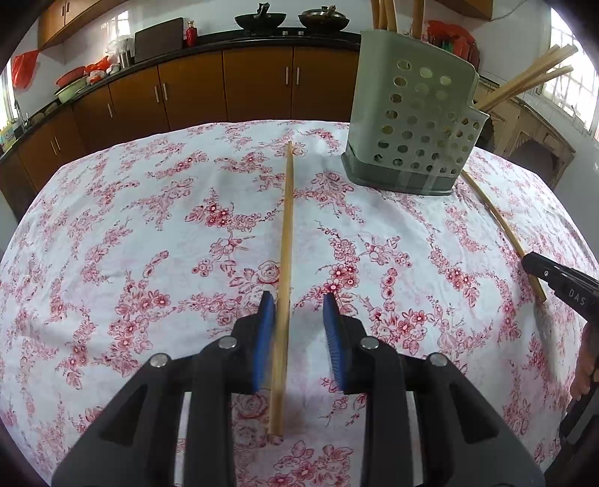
What depth would a depth sensor at the camera report for the point at <305, 153>?
24 centimetres
What depth does the camera see the point at <171, 99> at?
99 centimetres
How far apart are the point at <428, 107> and the point at <436, 146> in real space, point to point?
4 centimetres
Give me the range from the camera to the point at <407, 135>.
16 centimetres
